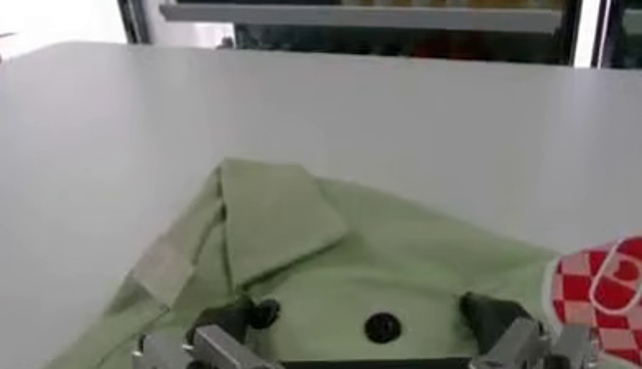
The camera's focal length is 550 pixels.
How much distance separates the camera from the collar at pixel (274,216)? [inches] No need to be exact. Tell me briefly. The z-distance from the camera to the collar at pixel (274,216) is 12 inches.
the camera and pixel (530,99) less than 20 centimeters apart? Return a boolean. false
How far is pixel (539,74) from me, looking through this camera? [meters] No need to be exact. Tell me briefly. From the lens, pixel (539,74) is about 0.49 meters away.
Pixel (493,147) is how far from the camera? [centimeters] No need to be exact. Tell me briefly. Relative to the camera, pixel (493,147) sits at a depth of 38 centimeters.
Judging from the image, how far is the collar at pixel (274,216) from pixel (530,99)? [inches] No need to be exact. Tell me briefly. Measured point to point, the collar at pixel (274,216) and pixel (530,99) are 10 inches apart.
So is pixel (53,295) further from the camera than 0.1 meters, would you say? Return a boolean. true
